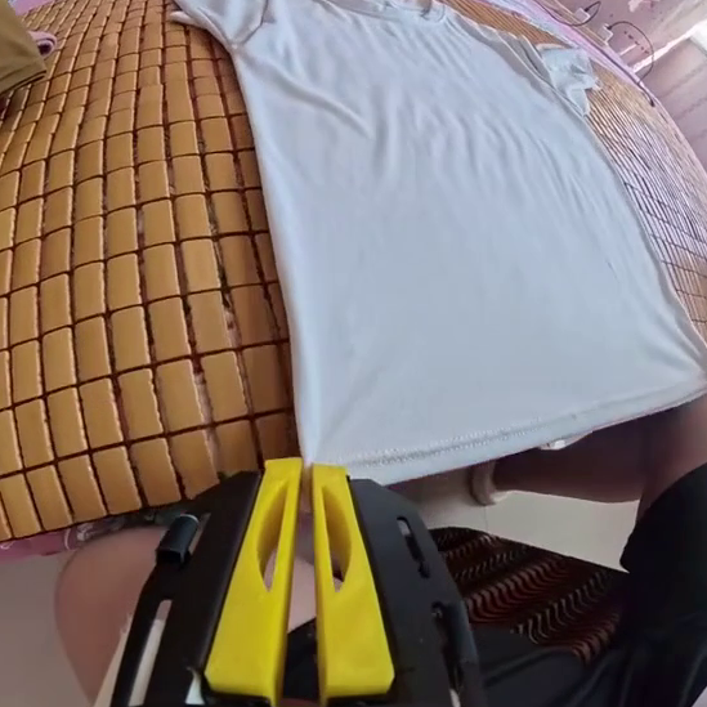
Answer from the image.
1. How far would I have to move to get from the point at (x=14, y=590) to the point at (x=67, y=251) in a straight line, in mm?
884
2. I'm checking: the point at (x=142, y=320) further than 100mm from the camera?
yes
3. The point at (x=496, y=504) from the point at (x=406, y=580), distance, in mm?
998
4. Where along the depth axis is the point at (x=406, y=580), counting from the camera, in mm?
71
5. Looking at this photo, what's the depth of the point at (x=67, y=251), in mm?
210
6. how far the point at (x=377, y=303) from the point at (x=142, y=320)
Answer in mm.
157
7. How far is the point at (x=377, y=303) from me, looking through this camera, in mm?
259
